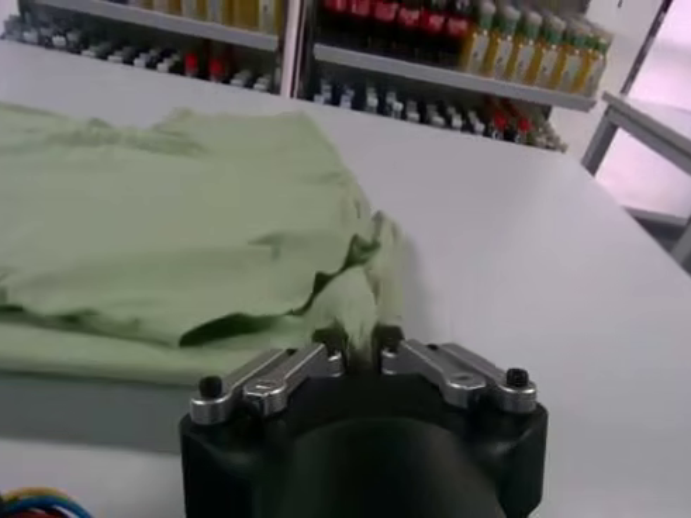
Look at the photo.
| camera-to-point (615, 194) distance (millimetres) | 2250 |
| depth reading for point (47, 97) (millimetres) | 503 |
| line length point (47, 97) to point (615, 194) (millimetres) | 2411 |
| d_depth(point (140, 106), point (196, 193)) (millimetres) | 153 |
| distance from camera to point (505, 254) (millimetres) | 403 |
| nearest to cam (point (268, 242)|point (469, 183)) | point (268, 242) |
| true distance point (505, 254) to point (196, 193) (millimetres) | 265 |
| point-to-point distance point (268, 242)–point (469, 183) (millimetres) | 294 |
